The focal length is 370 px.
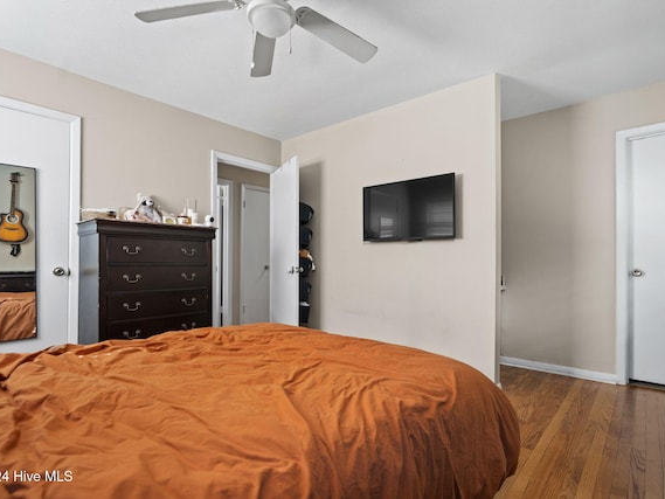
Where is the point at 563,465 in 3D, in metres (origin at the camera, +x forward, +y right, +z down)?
(1.82, 1.15, 1.07)

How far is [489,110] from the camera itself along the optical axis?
2864mm

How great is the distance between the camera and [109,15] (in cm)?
220

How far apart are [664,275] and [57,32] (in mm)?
4675

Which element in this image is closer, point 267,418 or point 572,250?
point 267,418

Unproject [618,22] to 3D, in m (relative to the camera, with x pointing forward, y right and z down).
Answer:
(2.20, 1.72, -1.36)

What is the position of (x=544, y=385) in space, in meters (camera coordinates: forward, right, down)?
(3.04, 1.75, 1.12)

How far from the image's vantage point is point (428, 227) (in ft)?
10.5

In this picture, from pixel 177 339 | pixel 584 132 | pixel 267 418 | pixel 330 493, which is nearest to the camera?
pixel 330 493

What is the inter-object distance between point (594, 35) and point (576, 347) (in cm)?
248

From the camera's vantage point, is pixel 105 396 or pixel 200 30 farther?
pixel 200 30

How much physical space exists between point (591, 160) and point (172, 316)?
3749 mm

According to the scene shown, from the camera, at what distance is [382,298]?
3.56 meters

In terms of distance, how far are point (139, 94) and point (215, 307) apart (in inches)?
80.0

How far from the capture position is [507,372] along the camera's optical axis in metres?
3.42

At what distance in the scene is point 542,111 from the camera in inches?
139

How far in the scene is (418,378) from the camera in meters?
1.18

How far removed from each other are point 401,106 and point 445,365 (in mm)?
2753

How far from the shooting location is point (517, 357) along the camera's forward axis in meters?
3.62

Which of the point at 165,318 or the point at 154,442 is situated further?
the point at 165,318

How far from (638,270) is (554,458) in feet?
6.58

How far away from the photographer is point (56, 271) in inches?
108

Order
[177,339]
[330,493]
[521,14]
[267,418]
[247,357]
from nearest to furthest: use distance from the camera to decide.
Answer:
[330,493]
[267,418]
[247,357]
[177,339]
[521,14]
